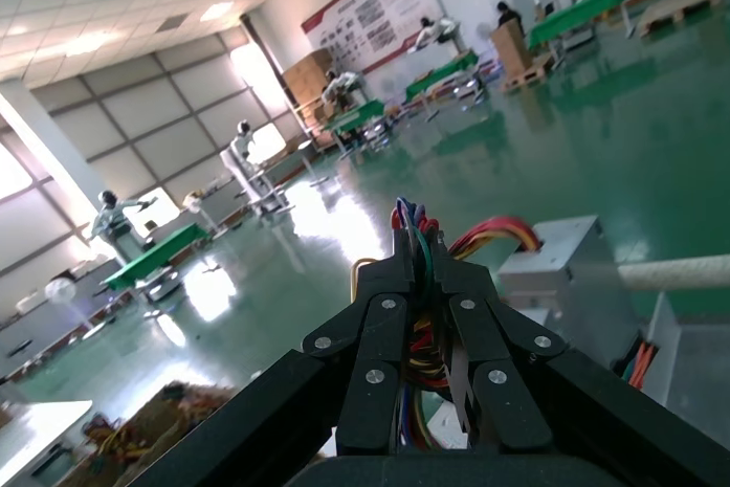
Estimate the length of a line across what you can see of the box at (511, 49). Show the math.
Real span: about 73.8 cm
Edge pixels: (501, 26), (522, 73)
Span in pixels = sqrt((522 - 501)^2 + (73 - 26)^2) = 51 px
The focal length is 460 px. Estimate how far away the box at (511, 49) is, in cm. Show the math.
Distance from the camera = focal length * real span / span in pixels = 460 * 73.8 / 51 = 665.6 cm
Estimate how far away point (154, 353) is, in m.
4.376
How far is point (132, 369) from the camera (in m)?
4.298
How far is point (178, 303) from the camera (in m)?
5.535
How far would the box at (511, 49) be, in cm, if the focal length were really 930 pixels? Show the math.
Distance from the camera = focal length * real span / span in pixels = 930 * 73.8 / 51 = 1345.8 cm
